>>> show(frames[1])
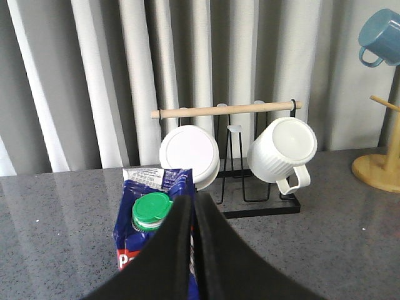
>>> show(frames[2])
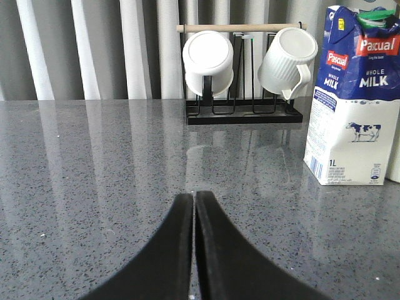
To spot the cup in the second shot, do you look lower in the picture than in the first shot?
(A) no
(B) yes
(A)
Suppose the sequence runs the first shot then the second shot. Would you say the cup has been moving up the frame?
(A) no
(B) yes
(B)
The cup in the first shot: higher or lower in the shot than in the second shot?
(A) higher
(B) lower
(B)
